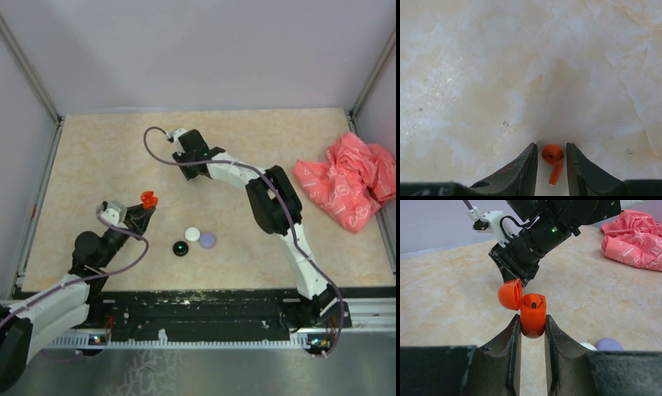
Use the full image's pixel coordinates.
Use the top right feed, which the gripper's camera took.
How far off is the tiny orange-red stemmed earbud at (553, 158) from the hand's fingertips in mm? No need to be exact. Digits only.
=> 10
